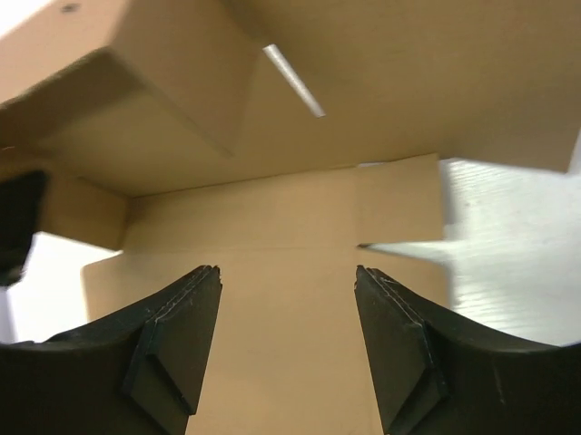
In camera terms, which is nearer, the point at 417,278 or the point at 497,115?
the point at 497,115

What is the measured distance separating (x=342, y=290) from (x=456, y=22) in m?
0.197

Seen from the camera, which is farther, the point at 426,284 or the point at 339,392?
the point at 339,392

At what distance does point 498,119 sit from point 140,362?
20.0 centimetres

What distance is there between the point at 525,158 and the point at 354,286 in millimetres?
141

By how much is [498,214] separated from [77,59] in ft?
0.757

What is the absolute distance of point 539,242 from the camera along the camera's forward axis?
0.687ft

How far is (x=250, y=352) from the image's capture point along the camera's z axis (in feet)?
1.095

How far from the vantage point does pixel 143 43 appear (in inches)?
4.41

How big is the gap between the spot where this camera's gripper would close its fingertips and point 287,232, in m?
0.156

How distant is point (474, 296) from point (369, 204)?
0.093 m

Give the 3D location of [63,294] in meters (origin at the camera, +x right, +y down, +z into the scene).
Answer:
(-0.336, 0.117, 0.527)

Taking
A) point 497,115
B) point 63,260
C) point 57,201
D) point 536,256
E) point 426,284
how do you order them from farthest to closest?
point 63,260 > point 57,201 > point 426,284 > point 536,256 > point 497,115

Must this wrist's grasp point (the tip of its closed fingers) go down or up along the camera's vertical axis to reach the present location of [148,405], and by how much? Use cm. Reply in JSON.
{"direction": "down", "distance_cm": 2.3}

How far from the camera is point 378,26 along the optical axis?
142 mm

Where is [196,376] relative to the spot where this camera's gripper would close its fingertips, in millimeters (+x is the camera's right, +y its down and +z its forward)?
(-28, 35, -30)

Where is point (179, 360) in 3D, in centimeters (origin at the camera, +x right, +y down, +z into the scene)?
(-3.1, 4.0, 9.9)

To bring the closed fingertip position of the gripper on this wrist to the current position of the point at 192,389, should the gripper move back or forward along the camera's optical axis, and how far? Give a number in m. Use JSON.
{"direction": "back", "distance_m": 0.036}

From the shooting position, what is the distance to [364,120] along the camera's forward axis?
0.210m

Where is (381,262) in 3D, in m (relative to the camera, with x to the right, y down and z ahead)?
(0.068, 0.034, 0.262)

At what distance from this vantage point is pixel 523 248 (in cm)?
21.4

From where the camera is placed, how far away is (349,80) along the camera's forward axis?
175 mm

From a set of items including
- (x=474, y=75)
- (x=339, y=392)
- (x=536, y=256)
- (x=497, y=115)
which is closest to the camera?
(x=474, y=75)

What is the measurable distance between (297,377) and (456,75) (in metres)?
0.259

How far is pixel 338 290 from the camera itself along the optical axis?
0.282 meters

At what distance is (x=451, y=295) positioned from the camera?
23.7cm

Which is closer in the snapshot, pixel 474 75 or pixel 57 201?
pixel 474 75
